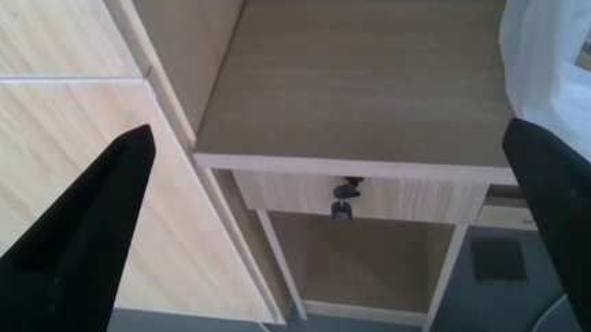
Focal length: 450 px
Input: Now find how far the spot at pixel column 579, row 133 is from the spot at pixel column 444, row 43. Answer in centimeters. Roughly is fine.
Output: Approximately 21 centimeters.
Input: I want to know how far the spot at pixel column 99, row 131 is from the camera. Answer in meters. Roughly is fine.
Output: Approximately 0.46 meters.
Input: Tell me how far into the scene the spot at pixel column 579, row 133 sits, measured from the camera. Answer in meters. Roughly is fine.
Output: Approximately 0.36 meters.
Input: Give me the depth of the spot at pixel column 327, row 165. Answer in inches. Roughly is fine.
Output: Approximately 18 inches.
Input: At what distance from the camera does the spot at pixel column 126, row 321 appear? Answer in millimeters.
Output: Approximately 1088 millimeters.
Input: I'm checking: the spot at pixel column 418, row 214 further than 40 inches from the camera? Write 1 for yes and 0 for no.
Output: 0
